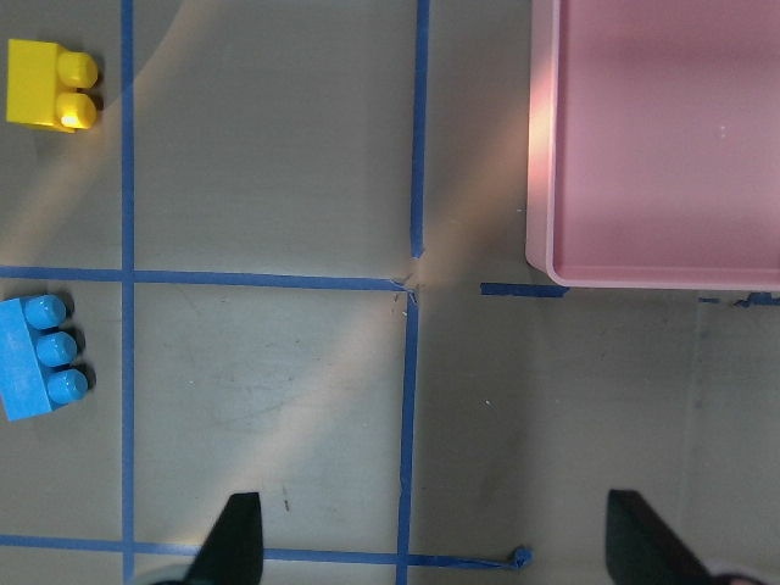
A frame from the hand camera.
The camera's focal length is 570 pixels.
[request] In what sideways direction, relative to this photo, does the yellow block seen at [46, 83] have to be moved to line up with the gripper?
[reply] Right.
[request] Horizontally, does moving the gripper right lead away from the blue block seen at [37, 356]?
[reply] Yep.
